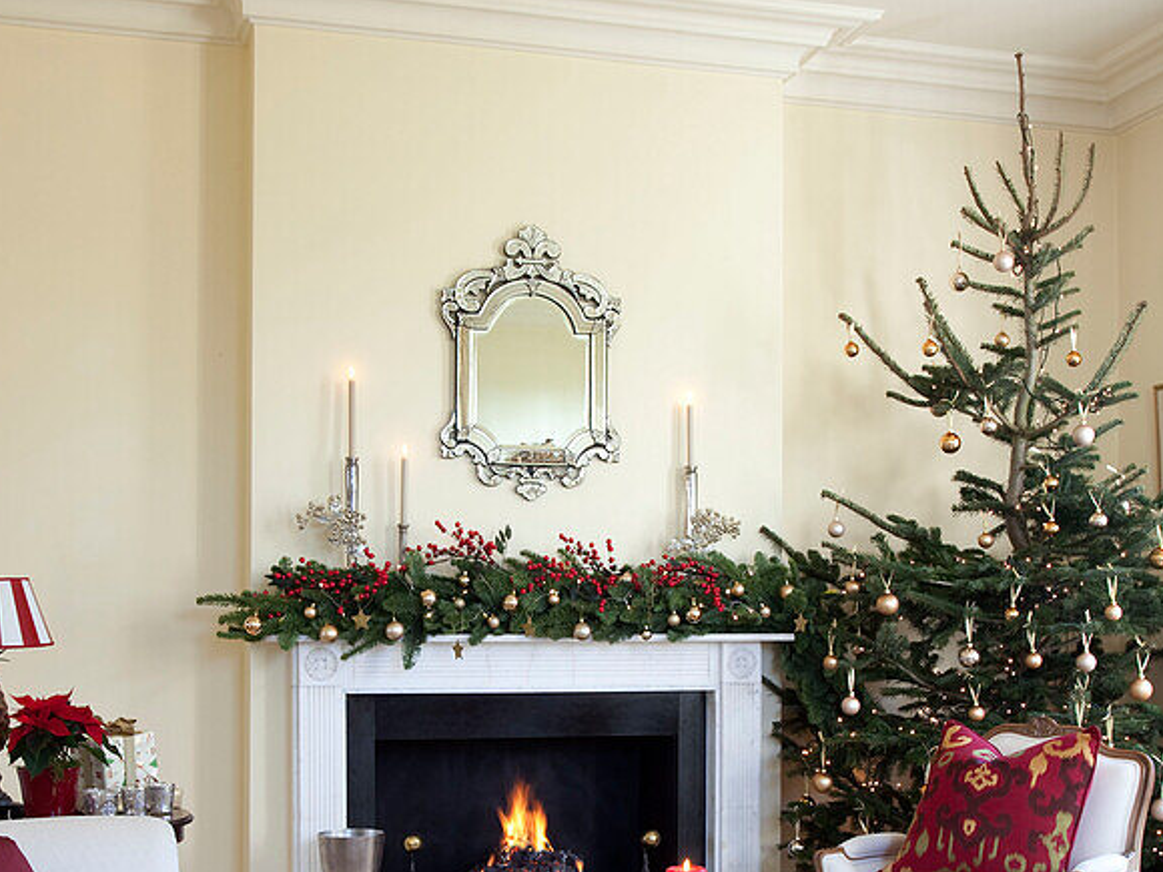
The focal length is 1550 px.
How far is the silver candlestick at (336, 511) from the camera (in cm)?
479.3
